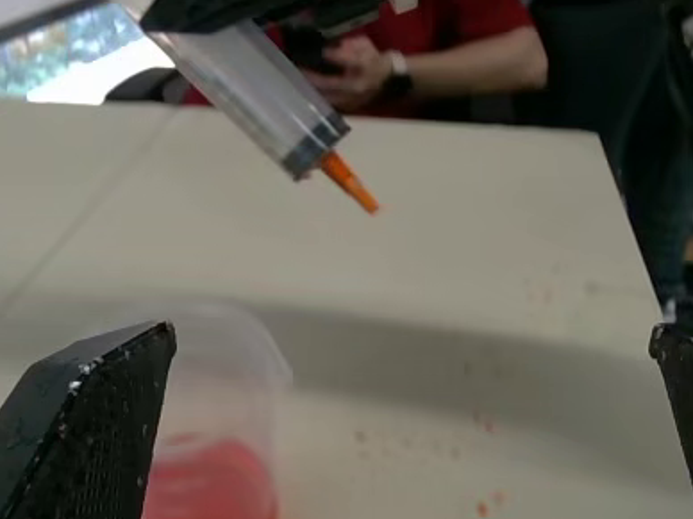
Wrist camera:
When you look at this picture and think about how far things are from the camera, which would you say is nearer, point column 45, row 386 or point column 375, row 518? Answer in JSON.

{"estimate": "point column 45, row 386"}

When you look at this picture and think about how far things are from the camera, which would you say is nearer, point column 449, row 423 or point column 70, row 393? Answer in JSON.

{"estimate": "point column 70, row 393"}

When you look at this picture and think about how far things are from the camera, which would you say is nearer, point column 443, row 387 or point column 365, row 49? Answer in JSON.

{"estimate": "point column 443, row 387"}

